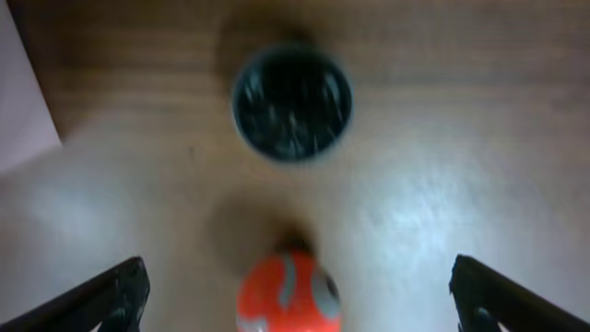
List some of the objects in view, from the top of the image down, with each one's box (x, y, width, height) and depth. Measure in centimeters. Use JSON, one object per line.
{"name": "dark cup", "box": [232, 44, 120, 118], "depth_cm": 12.7}
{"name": "red ball", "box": [237, 252, 104, 80], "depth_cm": 14.6}

